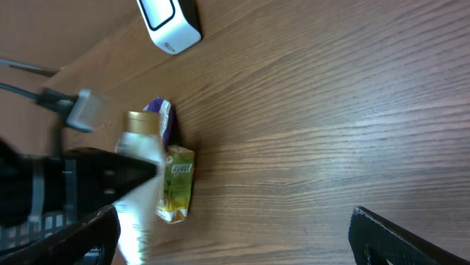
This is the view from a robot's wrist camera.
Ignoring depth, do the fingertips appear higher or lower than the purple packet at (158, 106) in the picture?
lower
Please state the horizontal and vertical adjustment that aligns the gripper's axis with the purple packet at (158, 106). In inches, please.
5.8 inches to the left / 3.1 inches down
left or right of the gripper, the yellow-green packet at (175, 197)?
left
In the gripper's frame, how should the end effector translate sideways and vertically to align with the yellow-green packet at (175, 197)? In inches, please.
4.1 inches to the left / 8.4 inches down
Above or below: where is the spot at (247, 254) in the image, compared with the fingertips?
below
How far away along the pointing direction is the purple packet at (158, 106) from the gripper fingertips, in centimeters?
approx. 37.2 centimeters
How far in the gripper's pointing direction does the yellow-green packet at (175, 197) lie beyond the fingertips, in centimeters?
approx. 26.6 centimeters
